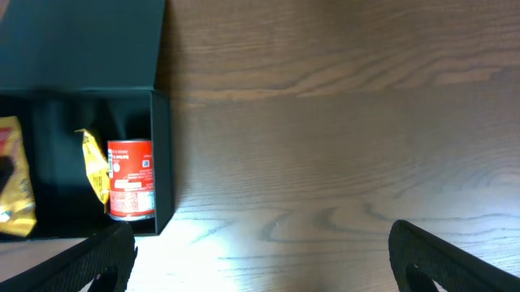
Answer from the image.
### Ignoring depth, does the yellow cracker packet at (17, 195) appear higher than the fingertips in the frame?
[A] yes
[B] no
A

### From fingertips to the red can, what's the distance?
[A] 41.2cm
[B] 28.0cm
B

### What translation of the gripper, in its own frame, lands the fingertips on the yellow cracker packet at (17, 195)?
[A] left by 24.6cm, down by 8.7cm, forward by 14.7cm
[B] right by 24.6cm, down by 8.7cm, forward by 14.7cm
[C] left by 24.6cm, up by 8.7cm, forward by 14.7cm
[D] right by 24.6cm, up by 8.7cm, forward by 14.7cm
A

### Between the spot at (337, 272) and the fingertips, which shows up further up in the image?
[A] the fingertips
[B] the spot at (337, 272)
A

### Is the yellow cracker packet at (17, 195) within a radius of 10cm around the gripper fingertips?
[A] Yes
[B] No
B

